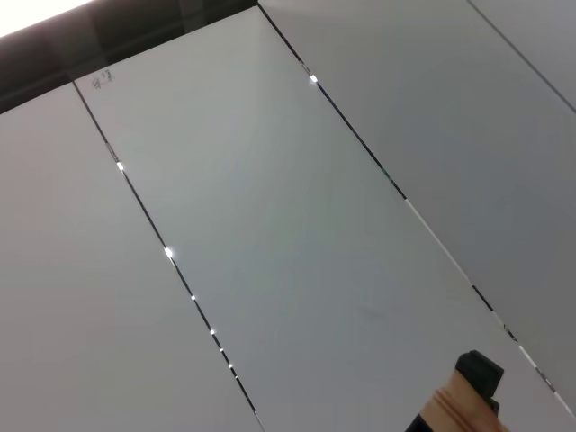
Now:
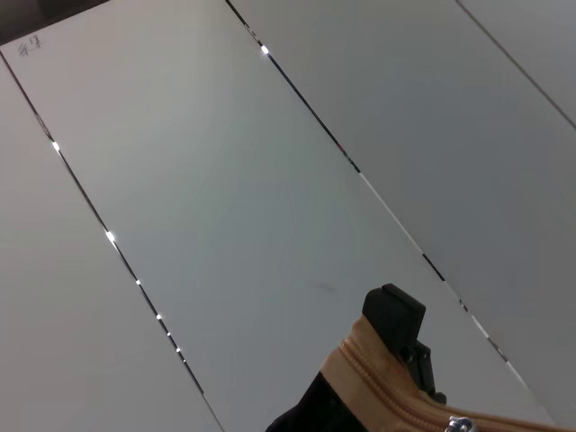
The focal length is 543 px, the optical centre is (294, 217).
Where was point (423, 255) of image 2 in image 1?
[472, 286]
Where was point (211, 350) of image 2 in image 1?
[263, 370]
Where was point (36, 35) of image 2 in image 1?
[108, 70]
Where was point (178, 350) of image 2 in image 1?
[231, 366]
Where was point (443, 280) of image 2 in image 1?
[491, 310]
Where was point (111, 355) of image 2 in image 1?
[170, 371]
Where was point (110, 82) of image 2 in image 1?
[173, 114]
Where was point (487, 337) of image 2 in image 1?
[535, 366]
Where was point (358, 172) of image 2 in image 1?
[404, 198]
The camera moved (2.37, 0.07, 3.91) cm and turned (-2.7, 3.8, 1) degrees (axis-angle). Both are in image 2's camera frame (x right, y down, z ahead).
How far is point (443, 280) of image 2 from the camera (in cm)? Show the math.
Match in image 1: (491, 310)
Lens distortion: small
Without the rotation = (491, 310) rotated by (2.7, -3.8, -1) degrees = (451, 279)
Shift in x = 451 - 443 = 8 px, too small to triangulate
Depth by eye: about 86.3 cm
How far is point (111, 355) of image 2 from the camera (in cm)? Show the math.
Match in image 1: (170, 371)
Lens distortion: small
Without the rotation = (170, 371) rotated by (2.7, -3.8, -1) degrees = (136, 349)
Shift in x = 136 - 111 = 25 px
Pixels from centre = 136 - 294 = -158 px
Depth = (focal length * move right - pixels from centre * move ahead) / shift = (543 * 2.37 - (-158) * 3.91) / 25 = (1286.91 - (-617.78)) / 25 = 1904.69 / 25 = 76.2 cm
